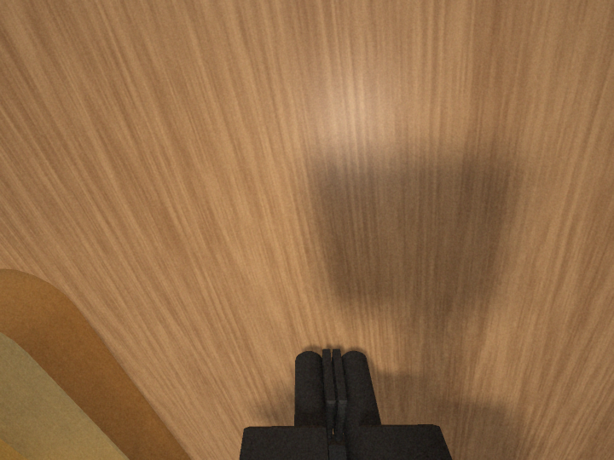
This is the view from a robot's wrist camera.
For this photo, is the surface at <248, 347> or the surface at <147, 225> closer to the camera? The surface at <147, 225>.
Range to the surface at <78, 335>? 101 mm.
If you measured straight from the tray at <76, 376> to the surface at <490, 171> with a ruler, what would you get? 131 mm.
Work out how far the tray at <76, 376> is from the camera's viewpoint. 99 mm.
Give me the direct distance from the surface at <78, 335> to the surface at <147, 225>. 53 mm.
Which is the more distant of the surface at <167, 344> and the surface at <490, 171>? The surface at <167, 344>.
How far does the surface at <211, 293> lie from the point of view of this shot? 90 mm.
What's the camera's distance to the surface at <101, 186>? 76 mm.
